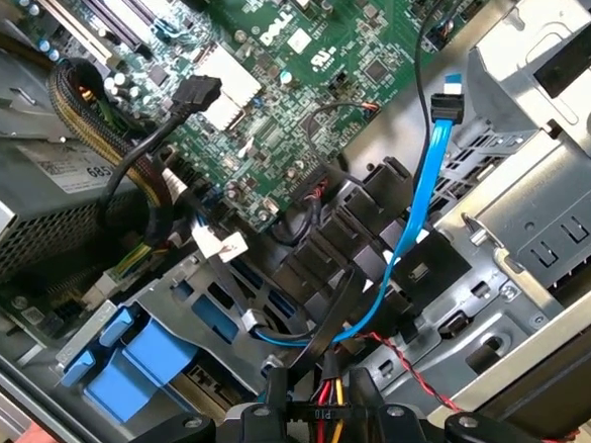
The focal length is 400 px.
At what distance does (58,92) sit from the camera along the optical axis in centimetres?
22.0

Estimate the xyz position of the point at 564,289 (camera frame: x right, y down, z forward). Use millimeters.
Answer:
(143, 36, 211)

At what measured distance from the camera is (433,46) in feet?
0.909

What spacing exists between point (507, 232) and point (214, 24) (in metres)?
0.238

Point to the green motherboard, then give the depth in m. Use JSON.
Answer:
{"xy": [270, 83], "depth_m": 0.291}

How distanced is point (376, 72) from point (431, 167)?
0.128m

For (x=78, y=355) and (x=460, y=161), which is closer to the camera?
(x=78, y=355)

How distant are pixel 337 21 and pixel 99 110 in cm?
17.8

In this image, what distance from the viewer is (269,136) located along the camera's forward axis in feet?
0.977

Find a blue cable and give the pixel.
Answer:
[421, 185]

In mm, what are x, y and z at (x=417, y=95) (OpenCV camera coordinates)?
(90, -93, 296)

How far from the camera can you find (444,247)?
0.716 ft

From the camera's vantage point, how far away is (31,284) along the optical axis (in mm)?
216

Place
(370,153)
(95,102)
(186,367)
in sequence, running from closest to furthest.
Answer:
1. (186,367)
2. (95,102)
3. (370,153)

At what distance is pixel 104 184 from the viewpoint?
24.4cm

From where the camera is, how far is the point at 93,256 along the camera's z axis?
0.882 ft

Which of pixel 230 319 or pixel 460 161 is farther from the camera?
pixel 460 161

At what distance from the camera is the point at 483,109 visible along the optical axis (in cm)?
24.2

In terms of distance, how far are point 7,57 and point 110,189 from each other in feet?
0.457
